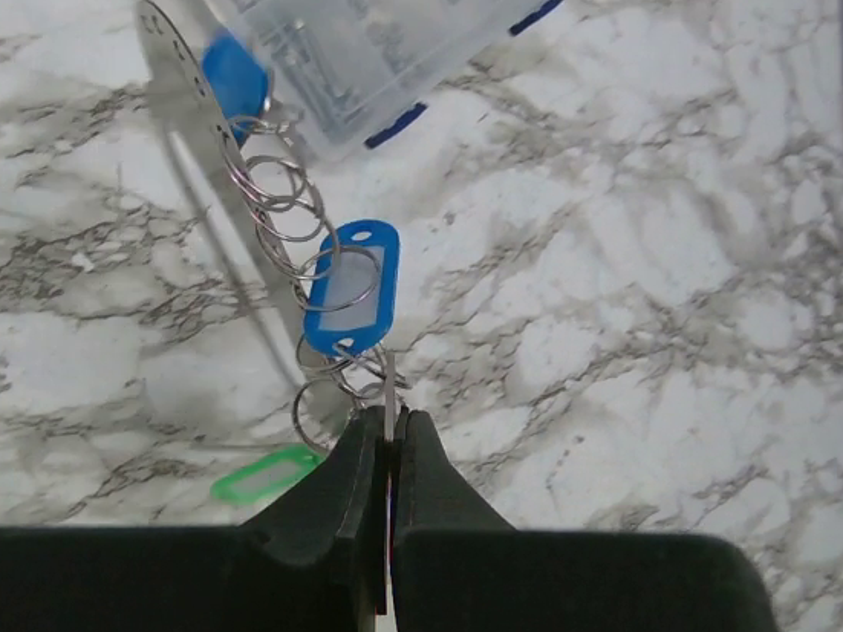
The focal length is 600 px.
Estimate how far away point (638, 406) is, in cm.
42.2
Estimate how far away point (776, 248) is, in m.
0.507
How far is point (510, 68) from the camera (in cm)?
35.9
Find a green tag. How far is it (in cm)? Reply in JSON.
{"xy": [266, 478], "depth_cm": 28.8}
